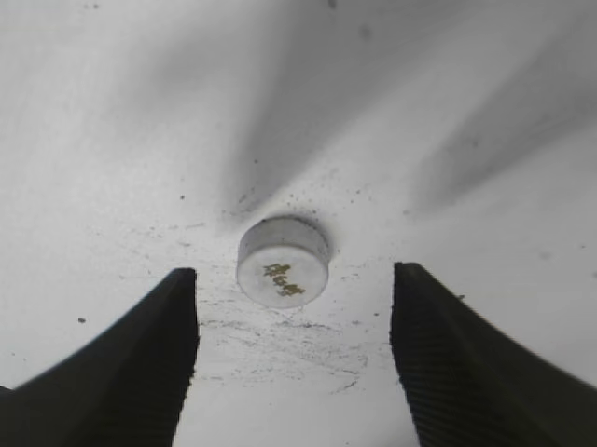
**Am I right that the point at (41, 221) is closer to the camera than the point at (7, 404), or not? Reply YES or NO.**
NO

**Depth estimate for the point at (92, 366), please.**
0.075 metres

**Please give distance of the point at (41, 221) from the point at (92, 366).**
0.086 metres

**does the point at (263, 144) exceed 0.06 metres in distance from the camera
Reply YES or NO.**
YES

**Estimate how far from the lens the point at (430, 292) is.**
0.100 metres

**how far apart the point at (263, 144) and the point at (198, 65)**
0.026 metres

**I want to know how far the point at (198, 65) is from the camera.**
0.112 metres

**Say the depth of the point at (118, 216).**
0.142 metres

